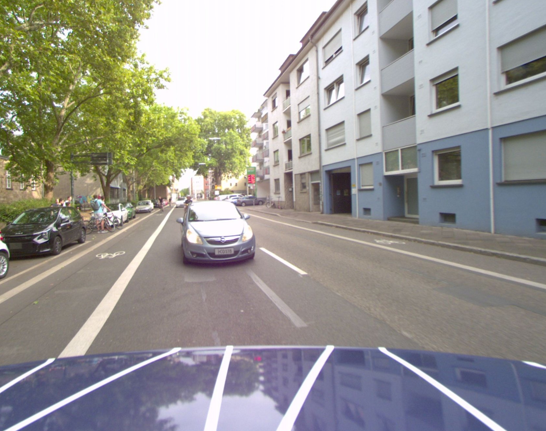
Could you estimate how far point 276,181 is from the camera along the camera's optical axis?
3149cm

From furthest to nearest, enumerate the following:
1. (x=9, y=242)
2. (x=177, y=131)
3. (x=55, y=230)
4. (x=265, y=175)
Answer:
(x=265, y=175) → (x=177, y=131) → (x=55, y=230) → (x=9, y=242)

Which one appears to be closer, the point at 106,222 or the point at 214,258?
the point at 214,258

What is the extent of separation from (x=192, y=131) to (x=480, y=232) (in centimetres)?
2886

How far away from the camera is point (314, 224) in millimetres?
17238

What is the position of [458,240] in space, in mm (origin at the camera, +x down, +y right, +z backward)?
(744, 5710, -10406)

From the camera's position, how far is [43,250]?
766 centimetres

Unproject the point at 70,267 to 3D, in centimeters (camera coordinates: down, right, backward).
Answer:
(138, -530, -717)

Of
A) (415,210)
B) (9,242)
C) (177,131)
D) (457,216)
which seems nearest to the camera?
(9,242)

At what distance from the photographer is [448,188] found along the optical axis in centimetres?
1185

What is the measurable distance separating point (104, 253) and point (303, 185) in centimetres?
1823

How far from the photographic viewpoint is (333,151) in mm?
19504

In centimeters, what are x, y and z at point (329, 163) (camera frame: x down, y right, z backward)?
(-346, 357, -2009)

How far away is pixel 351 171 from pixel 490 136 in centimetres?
786

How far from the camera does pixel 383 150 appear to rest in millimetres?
15155

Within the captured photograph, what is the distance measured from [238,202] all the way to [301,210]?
20313 millimetres

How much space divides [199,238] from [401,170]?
430 inches

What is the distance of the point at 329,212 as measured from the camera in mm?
21172

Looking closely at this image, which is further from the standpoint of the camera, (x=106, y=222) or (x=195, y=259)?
(x=106, y=222)

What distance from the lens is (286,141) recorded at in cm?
2743

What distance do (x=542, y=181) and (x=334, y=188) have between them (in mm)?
12439

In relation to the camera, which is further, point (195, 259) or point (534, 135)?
point (534, 135)

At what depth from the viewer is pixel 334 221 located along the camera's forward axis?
688 inches
